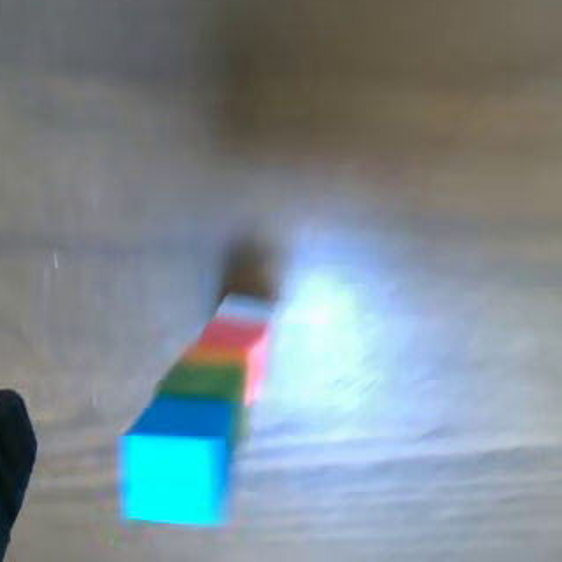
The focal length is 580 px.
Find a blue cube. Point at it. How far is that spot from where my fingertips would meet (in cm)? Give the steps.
Where the fingertips would meet: pixel (309, 429), depth ≈ 9.9 cm
Blue cube: pixel (179, 442), depth ≈ 16.3 cm
Ahead = object depth - fingertip depth = 16.3 - 9.9 = 6.4 cm
Right of the fingertips ≈ -3.7 cm
Down from the fingertips ≈ 2.3 cm
Total distance = sqrt(ahead^2 + right^2 + down^2) = sqrt(6.4^2 + (-3.7)^2 + 2.3^2) = 7.7 cm
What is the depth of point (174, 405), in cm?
18.3
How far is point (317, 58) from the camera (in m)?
0.272
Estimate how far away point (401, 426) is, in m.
0.290
